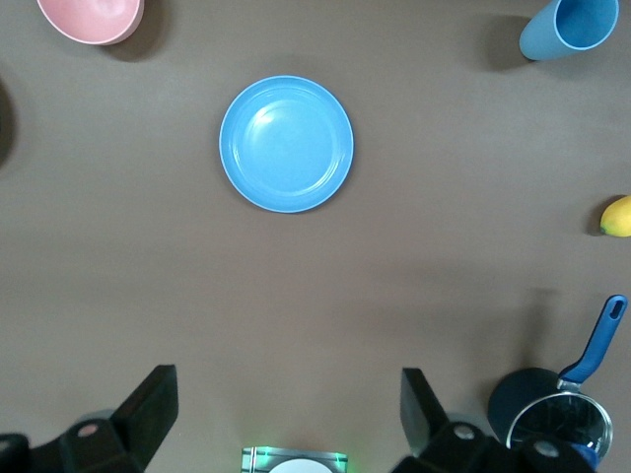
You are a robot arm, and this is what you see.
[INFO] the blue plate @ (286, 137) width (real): 7.8 inches
